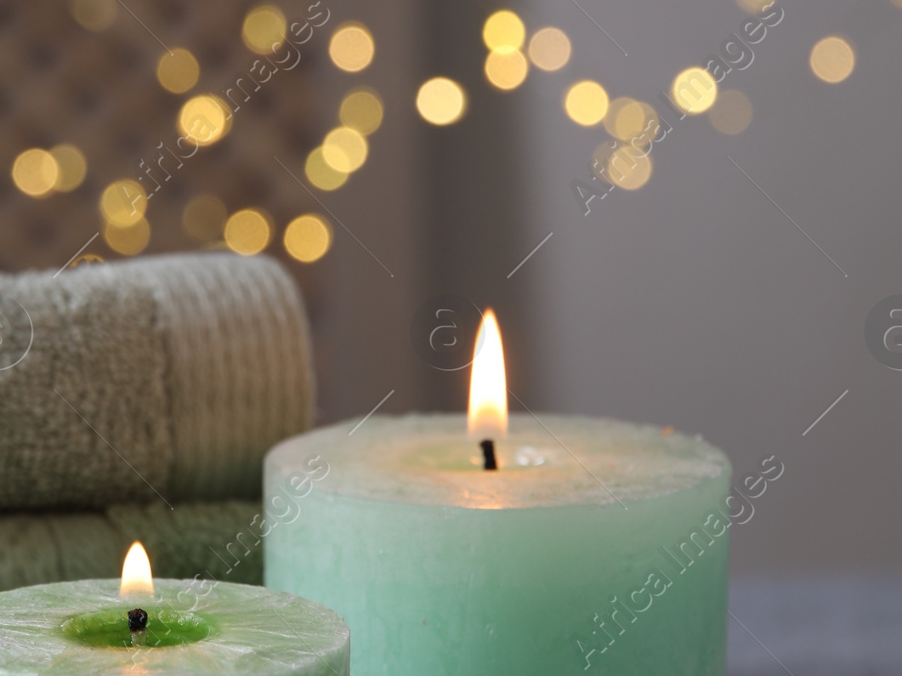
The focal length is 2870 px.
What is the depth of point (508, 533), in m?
0.482
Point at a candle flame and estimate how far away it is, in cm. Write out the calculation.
Position in the image: (486, 383)
Edge pixels: (486, 438), (489, 311)
Size in the image = √((489 - 486)² + (438 - 311)²) = 127 px
Physical size ≈ 2.3 cm
Distance from the camera = focal length × physical size / size in the image = 2870 × 2.3 / 127 = 52.0 cm
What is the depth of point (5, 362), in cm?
54.4
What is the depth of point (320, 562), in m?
0.503
